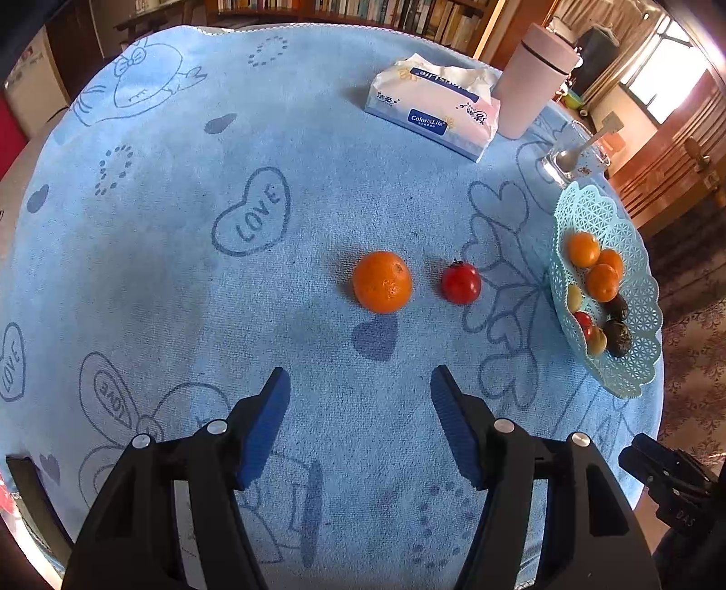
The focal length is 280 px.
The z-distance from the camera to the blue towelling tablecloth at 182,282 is 17.1cm.
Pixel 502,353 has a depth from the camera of 19.3cm.
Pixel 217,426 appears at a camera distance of 7.2cm.
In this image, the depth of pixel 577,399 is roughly 19.0cm.
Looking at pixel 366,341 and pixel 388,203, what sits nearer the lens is pixel 366,341.
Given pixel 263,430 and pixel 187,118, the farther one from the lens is pixel 187,118.
